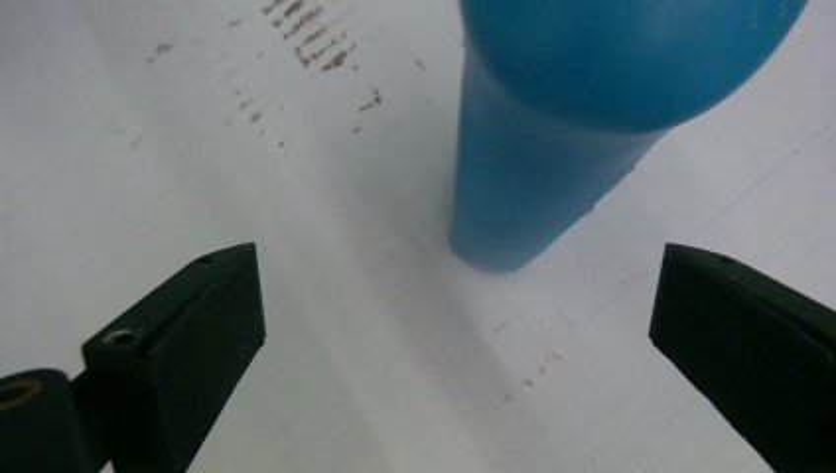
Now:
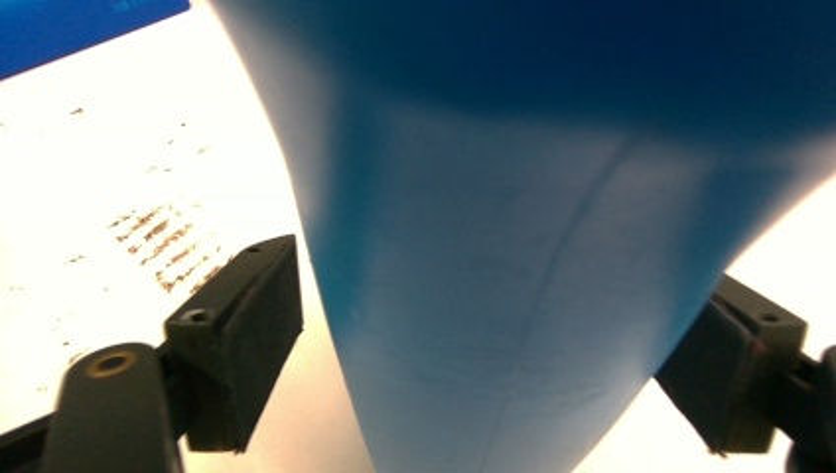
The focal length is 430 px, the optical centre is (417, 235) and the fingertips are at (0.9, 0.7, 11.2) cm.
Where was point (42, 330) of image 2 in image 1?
[219, 79]
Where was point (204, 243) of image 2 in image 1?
[332, 27]
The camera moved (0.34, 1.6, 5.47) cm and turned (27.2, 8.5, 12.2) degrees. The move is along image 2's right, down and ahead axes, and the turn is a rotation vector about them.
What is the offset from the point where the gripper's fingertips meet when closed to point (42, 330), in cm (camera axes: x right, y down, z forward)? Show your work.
In image 1: (219, 79)
Lens distortion: small
With the camera's turn undone = (219, 79) rotated by (-27.2, -8.5, -12.2) degrees = (135, 339)
Disparity in x = 135 - 42 = 93 px
Pixels from centre = 135 - 417 = -282 px
Depth = (focal length * move right - pixels from centre * move ahead) / disparity = (430 * 0.34 - (-282) * 5.47) / 93 = (146.2 - (-1542.54)) / 93 = 1688.74 / 93 = 18.2 cm
Right of the camera = (x - centre x) * depth / focal length = (42 - 417) * 18.2 / 430 = -15.9 cm
Down from the camera = (y - centre y) * depth / focal length = (330 - 235) * 18.2 / 430 = 4.0 cm
Offset = (right, down, depth) - fingertips = (-15.9, 4.0, 18.2) - (0.9, 0.7, 11.2) = (-16.8, 3.3, 7.0) cm
Would the fingertips close on that exact spot? no
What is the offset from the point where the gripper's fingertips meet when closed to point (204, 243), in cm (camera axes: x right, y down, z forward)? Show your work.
In image 1: (332, 27)
Lens distortion: small
With the camera's turn undone = (332, 27) rotated by (-27.2, -8.5, -12.2) degrees = (255, 268)
Disparity in x = 255 - 204 = 51 px
Pixels from centre = 255 - 417 = -162 px
Depth = (focal length * move right - pixels from centre * move ahead) / disparity = (430 * 0.34 - (-162) * 5.47) / 51 = (146.2 - (-886.14)) / 51 = 1032.34 / 51 = 20.2 cm
Right of the camera = (x - centre x) * depth / focal length = (204 - 417) * 20.2 / 430 = -10.0 cm
Down from the camera = (y - centre y) * depth / focal length = (243 - 235) * 20.2 / 430 = 0.4 cm
Offset = (right, down, depth) - fingertips = (-10.0, 0.4, 20.2) - (0.9, 0.7, 11.2) = (-10.9, -0.3, 9.0) cm
Would the fingertips close on that exact spot? no
